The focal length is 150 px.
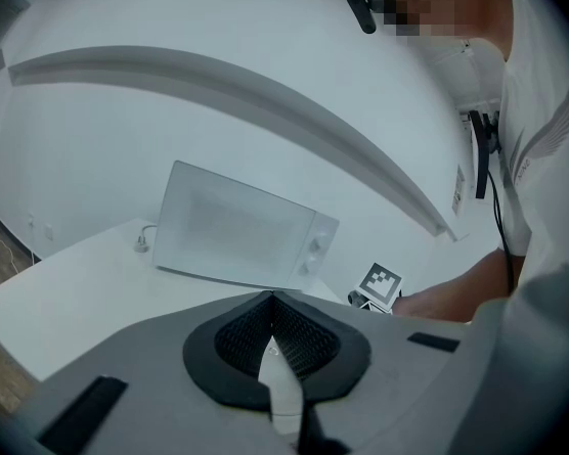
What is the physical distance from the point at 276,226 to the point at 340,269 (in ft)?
2.807

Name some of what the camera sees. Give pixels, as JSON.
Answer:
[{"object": "table", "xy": [96, 287]}]

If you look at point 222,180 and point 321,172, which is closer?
point 222,180

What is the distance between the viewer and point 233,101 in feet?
1.951

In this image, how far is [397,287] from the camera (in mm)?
215

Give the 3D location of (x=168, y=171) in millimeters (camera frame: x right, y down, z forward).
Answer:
(-537, -258, 574)

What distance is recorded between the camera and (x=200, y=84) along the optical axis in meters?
0.513

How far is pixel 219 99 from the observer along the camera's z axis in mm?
569

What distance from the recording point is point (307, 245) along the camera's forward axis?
1.425 feet

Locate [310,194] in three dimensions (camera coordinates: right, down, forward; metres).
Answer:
(0.148, -0.182, 0.848)

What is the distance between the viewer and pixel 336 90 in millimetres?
582

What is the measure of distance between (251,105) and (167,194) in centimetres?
65.9

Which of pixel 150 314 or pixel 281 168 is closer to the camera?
pixel 150 314

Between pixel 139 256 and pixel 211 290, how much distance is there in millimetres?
219

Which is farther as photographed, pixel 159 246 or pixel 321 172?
pixel 321 172

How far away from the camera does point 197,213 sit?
0.982ft

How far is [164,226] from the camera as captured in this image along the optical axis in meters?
0.278

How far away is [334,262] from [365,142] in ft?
2.513
